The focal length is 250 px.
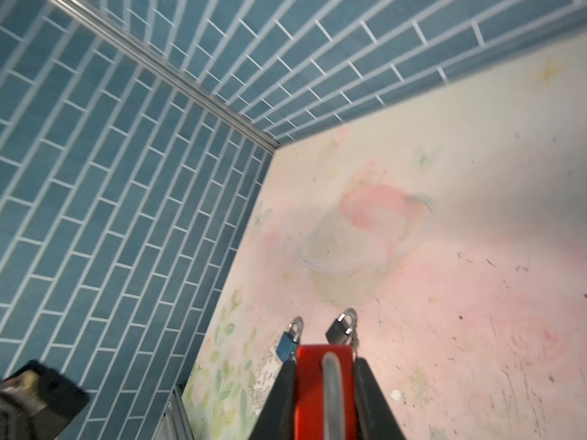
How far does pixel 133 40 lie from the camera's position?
64.7cm

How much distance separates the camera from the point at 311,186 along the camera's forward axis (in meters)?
0.553

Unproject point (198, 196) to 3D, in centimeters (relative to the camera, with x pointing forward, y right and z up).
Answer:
(75.3, -26.6, 6.1)

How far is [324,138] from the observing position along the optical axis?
0.589 metres

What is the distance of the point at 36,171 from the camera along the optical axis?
1.924 ft

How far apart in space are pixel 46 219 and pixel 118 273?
0.169 metres

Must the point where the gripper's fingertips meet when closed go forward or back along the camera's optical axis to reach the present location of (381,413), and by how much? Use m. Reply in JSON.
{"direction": "back", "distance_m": 0.029}

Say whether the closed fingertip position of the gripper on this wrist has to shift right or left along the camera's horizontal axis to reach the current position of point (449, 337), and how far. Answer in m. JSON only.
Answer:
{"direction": "right", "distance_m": 0.148}

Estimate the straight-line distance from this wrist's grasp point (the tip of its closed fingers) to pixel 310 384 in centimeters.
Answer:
1.2

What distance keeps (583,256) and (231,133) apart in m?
0.804

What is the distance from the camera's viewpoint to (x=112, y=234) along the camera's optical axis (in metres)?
0.651

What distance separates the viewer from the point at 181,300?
0.734 meters

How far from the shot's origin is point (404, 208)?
0.334 m

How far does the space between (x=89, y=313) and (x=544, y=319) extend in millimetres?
826

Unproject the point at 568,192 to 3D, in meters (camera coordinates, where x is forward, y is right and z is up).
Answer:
(0.198, 0.250, 0.025)

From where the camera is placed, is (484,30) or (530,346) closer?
(530,346)

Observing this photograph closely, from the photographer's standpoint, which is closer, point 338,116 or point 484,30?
point 484,30

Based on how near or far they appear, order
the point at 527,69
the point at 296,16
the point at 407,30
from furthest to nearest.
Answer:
the point at 296,16 → the point at 407,30 → the point at 527,69

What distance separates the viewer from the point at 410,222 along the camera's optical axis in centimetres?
31.9

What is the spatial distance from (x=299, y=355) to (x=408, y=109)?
428 millimetres

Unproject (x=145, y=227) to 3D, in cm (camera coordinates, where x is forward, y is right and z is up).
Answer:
(68.6, -37.4, -1.9)

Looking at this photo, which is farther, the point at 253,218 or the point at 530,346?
the point at 253,218

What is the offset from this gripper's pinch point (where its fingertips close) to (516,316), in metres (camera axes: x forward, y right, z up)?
(0.104, 0.188, -0.026)

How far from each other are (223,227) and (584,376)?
2.527 ft

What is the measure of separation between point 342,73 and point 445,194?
30.6 cm

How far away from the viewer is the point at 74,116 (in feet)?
2.021

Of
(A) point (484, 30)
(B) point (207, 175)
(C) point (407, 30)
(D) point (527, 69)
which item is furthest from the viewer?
(B) point (207, 175)
